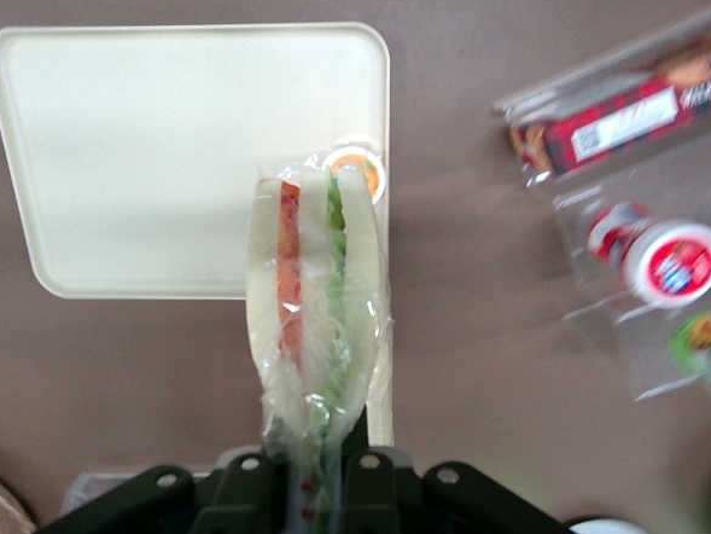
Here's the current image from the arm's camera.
**Question:** What's the depth to the spot at (400, 313)? Use a full sentence.
**Answer:** In this image, the depth of the spot at (400, 313) is roughly 50.7 centimeters.

**Question:** So how far away from us is the spot at (243, 33) in this picture? Use a full sentence.
**Answer:** Seen from the camera, the spot at (243, 33) lies at a depth of 42.1 centimeters.

**Question:** How far away does the spot at (240, 454) sit from the point where this was shot? Use a full sentence.
**Answer:** As far as I can tell, the spot at (240, 454) is 11.4 centimeters from the camera.

